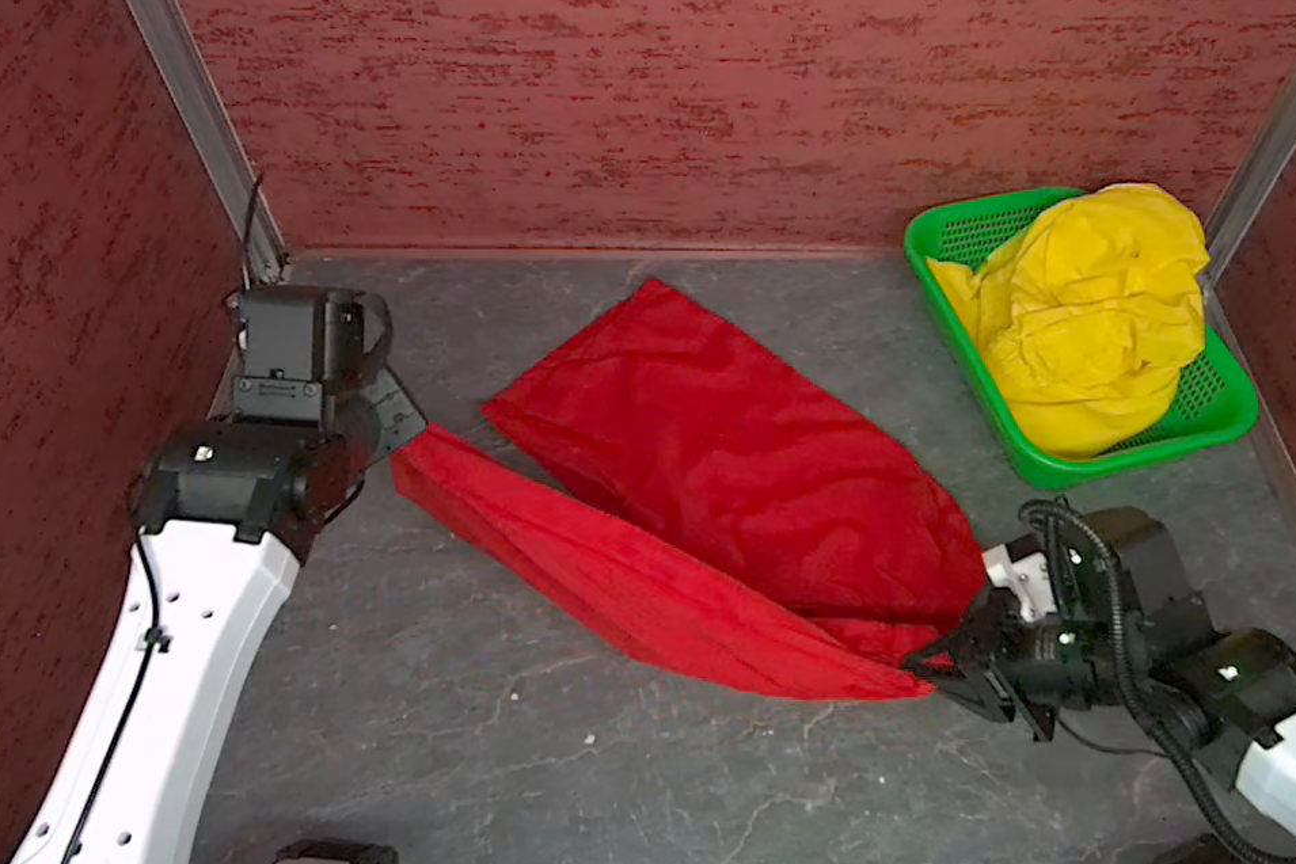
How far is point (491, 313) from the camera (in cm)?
118.5
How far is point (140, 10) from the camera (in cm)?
98.2
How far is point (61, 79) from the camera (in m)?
0.872
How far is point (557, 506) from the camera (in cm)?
75.5
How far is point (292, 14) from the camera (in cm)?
101.6
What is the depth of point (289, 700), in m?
0.880
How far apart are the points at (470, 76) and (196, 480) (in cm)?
69.2
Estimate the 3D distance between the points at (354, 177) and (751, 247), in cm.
49.6
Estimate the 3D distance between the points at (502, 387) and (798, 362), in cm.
34.1
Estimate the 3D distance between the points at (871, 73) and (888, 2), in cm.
8.6
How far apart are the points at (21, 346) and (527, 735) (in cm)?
53.6
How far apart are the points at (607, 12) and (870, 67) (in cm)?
28.6
